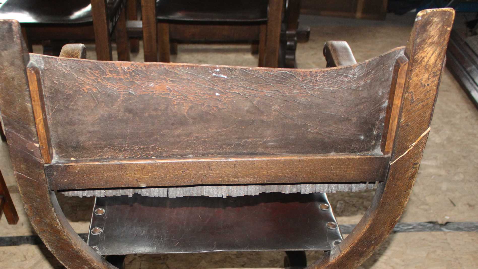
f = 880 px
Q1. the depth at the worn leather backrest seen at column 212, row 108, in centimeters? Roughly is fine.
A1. I'd estimate 134 centimeters.

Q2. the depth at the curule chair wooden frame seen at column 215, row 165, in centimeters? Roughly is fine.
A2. I'd estimate 138 centimeters.

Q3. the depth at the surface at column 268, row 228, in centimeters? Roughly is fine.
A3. I'd estimate 179 centimeters.

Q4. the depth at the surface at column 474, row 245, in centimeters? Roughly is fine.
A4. I'd estimate 242 centimeters.

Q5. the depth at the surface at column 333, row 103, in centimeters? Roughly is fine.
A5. I'd estimate 134 centimeters.

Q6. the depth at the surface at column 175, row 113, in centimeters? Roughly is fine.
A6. I'd estimate 134 centimeters.

